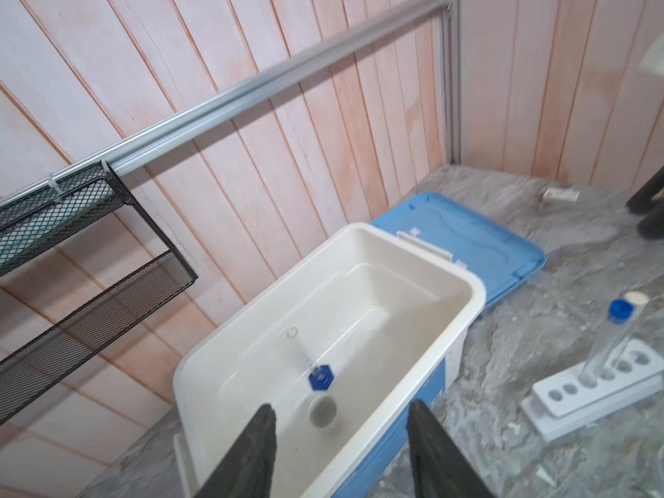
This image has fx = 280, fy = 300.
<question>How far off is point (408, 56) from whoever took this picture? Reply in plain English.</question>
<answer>The camera sees point (408, 56) at a depth of 25.4 inches.</answer>
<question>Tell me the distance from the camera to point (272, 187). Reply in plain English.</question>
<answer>In this image, the depth of point (272, 187) is roughly 20.8 inches.</answer>
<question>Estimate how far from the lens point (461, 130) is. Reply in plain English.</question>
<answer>Measured from the camera, point (461, 130) is 31.3 inches away.</answer>
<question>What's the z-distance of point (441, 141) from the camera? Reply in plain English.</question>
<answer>In camera coordinates, point (441, 141) has a depth of 31.9 inches.</answer>
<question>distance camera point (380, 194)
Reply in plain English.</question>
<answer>From the viewpoint of this photo, point (380, 194) is 28.2 inches away.</answer>
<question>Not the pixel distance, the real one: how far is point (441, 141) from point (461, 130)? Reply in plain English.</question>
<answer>As the crow flies, point (441, 141) to point (461, 130) is 2.3 inches.</answer>
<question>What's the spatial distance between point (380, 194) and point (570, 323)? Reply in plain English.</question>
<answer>A string stretched from point (380, 194) to point (570, 323) would measure 17.9 inches.</answer>
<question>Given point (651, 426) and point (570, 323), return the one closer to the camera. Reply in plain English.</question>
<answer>For point (651, 426) versus point (570, 323), closer to the camera is point (651, 426).</answer>
